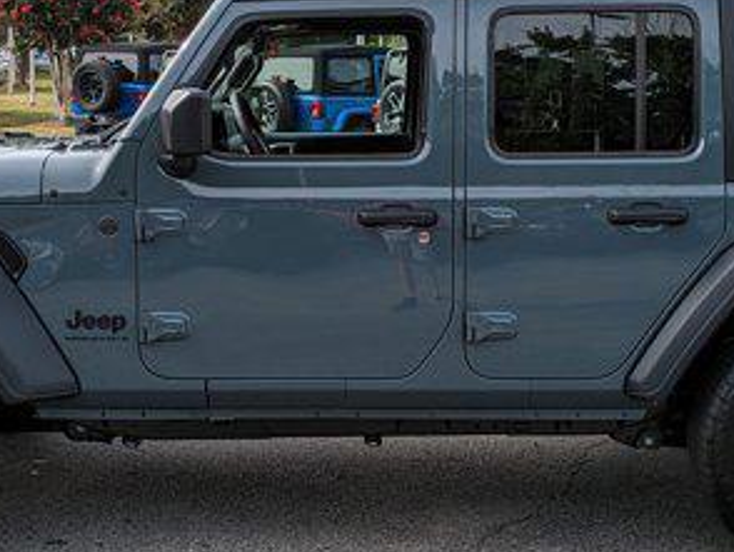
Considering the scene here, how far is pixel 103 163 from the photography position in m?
4.51

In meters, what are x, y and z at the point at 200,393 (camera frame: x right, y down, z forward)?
(-0.54, 0.38, 4.53)

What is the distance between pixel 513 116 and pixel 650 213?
542 millimetres

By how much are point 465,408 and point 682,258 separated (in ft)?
2.80

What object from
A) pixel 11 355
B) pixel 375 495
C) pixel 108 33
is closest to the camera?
pixel 11 355

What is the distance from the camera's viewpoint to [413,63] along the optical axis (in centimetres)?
458

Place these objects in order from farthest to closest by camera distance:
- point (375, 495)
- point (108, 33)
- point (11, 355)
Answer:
1. point (108, 33)
2. point (375, 495)
3. point (11, 355)

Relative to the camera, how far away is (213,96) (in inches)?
181

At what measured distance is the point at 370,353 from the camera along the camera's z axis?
450 centimetres

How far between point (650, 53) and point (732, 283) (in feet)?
2.61

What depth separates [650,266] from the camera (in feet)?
14.6

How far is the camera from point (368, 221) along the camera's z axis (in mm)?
4447

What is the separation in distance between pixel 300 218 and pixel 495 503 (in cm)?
151

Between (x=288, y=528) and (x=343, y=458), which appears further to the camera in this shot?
(x=343, y=458)

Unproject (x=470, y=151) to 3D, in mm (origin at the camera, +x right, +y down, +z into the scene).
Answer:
(336, -404, 4477)

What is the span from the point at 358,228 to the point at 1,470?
214 centimetres

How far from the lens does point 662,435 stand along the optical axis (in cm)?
481

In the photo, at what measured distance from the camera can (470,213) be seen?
4452 millimetres

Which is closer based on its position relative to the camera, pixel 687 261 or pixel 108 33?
pixel 687 261

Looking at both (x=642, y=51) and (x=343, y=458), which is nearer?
(x=642, y=51)

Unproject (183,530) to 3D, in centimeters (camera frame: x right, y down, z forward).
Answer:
(-65, 91, 496)

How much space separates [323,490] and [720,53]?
2.25 meters

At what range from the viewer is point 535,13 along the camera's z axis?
4.48 meters
